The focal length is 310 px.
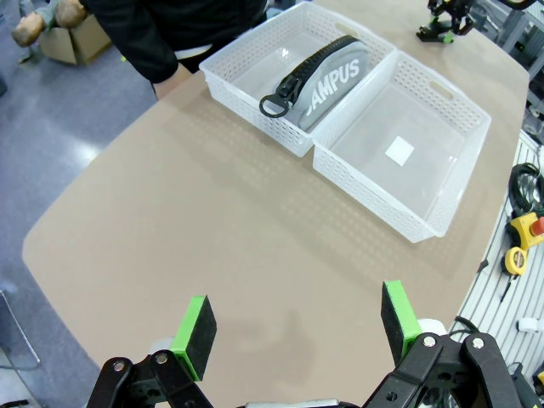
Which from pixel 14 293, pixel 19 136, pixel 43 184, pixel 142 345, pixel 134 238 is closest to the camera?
pixel 142 345

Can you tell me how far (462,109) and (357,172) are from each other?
0.291 m

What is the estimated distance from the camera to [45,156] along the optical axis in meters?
1.450

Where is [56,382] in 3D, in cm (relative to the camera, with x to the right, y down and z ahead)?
(-102.5, 81.3, 102.4)

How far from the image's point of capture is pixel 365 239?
42.7 centimetres

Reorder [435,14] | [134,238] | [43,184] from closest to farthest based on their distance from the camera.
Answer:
[134,238] → [435,14] → [43,184]

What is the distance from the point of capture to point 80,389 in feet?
3.379

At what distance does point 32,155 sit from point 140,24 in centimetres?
155.8

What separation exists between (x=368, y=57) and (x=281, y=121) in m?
0.239

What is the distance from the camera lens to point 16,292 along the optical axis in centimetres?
115.5

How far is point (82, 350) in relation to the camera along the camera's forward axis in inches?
43.43

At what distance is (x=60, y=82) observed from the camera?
1.673m

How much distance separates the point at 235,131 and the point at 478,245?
446 mm

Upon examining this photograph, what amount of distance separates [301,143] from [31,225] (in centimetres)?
160.3

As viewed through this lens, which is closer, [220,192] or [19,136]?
[220,192]

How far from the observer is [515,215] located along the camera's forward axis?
605 mm

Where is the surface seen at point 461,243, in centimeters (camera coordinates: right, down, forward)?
(30.1, 5.5, 43.4)

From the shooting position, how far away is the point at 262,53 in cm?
52.3

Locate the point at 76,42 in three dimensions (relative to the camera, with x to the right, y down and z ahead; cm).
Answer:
(-130.7, -110.2, 152.1)

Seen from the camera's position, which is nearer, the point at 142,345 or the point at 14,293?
the point at 142,345

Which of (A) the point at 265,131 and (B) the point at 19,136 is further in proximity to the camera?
(B) the point at 19,136

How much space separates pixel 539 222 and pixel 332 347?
0.553 metres

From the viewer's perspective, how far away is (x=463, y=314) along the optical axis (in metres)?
0.523
